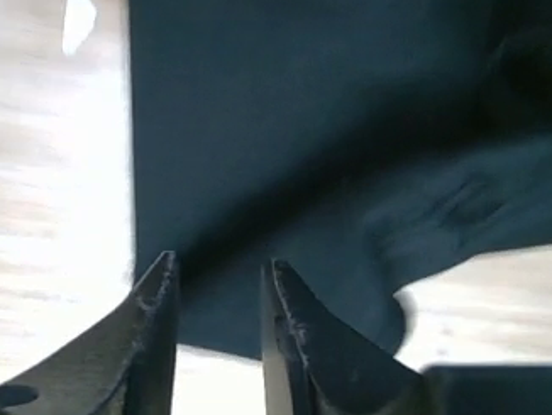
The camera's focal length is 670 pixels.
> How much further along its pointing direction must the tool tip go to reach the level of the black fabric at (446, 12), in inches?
4.1 inches
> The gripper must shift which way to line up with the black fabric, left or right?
Right
